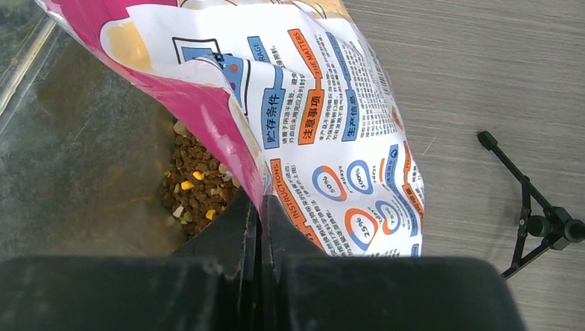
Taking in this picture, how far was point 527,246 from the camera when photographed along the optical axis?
1.410 feet

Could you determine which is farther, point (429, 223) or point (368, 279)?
point (429, 223)

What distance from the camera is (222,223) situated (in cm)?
10.6

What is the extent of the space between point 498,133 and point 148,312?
494 mm

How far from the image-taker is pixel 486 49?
1.483 ft

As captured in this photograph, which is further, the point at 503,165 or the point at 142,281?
the point at 503,165

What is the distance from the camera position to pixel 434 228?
1.432 feet

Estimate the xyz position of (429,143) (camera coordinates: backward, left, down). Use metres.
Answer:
(-0.440, -0.161, -0.026)

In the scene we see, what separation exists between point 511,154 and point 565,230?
0.109 metres

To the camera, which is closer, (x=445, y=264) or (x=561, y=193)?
(x=445, y=264)

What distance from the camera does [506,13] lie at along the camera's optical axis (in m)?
0.456

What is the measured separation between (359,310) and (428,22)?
1.569ft

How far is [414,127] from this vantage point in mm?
438

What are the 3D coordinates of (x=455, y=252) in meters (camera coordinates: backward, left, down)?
(-0.438, -0.189, 0.102)

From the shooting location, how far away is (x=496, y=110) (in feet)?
1.478

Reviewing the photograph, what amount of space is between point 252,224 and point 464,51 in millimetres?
434

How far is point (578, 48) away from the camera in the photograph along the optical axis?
465 mm

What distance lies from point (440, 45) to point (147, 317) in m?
0.483

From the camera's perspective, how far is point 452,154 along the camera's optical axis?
0.442 metres

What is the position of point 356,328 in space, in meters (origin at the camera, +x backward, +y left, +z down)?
(-0.032, -0.005, 0.014)

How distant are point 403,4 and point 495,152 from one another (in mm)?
204
